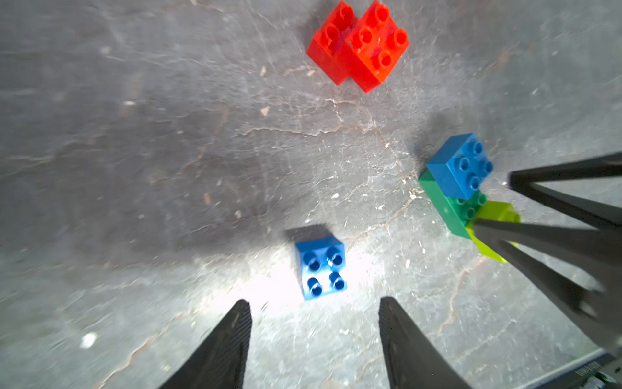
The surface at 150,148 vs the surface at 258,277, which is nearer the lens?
the surface at 150,148
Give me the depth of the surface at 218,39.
about 13.7 centimetres
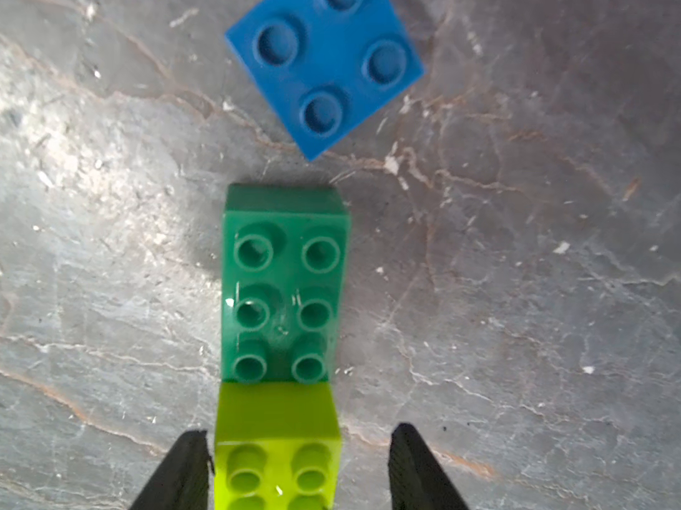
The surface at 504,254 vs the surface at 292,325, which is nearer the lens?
the surface at 292,325
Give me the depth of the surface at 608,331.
about 16.3 centimetres
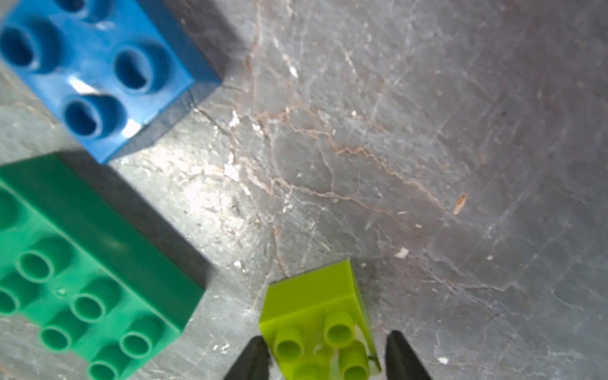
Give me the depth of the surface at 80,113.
about 6.9 centimetres
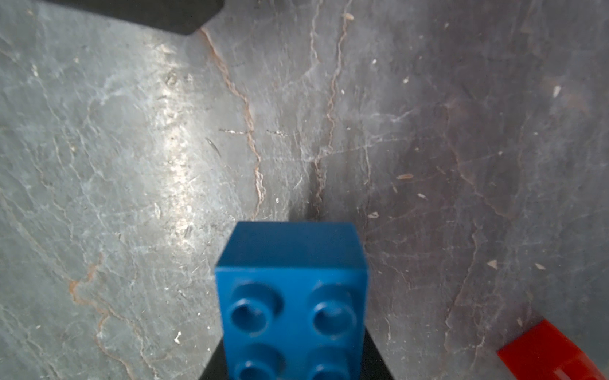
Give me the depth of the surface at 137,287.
about 12.2 centimetres
